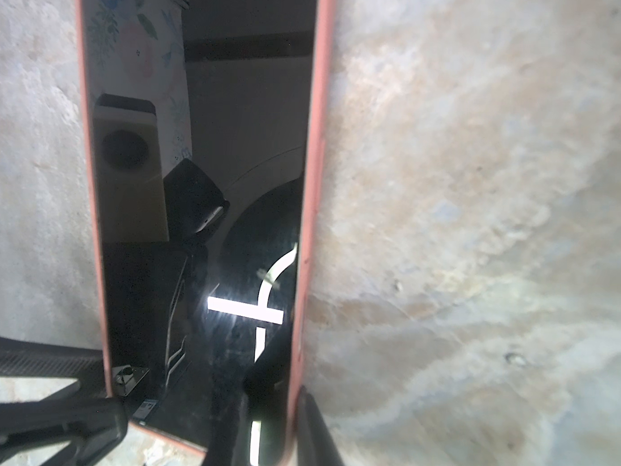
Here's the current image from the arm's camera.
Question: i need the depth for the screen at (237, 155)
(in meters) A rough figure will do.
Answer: About 0.09 meters

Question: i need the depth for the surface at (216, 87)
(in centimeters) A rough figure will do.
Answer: About 9 centimeters

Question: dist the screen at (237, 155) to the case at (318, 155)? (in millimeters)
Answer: About 25 millimeters

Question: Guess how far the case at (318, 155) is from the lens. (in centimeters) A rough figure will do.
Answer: About 9 centimeters

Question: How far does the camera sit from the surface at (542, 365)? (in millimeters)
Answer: About 85 millimeters

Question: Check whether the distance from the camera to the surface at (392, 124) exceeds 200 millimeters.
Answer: No

